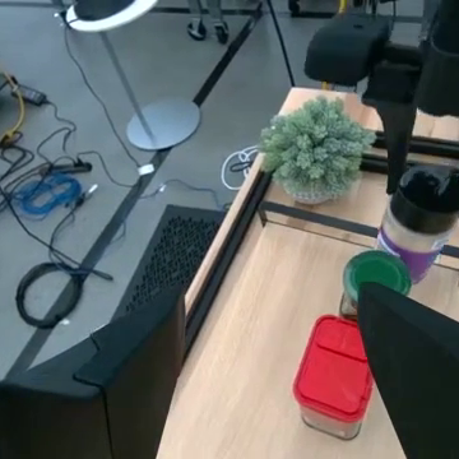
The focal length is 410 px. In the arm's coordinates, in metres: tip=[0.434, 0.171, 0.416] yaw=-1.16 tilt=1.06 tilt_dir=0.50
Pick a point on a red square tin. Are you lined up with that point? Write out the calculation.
Red square tin: at (334, 374)
Where the gripper would land if lowered straight down: below the picture
Error right in the picture: about 0.023 m
Error up in the picture: about 0.048 m
Picture right, in the arm's axes = (cos(yaw), sin(yaw)) = (cos(-1.16), sin(-1.16)) = (0.399, -0.917)
Picture up, in the arm's axes = (-sin(yaw), cos(yaw)) = (0.917, 0.399)
Move = error right * picture right + error up * picture up = 0.023 * (0.399, -0.917) + 0.048 * (0.917, 0.399) = (0.053, -0.002) m
Target = tip + move = (0.434, 0.171) + (0.053, -0.002) = (0.487, 0.169) m
Length of the move = sqrt(0.053^2 + (-0.002)^2) = 0.053 m
Lined up (within 0.02 m)? 0.053 >= 0.02, so no
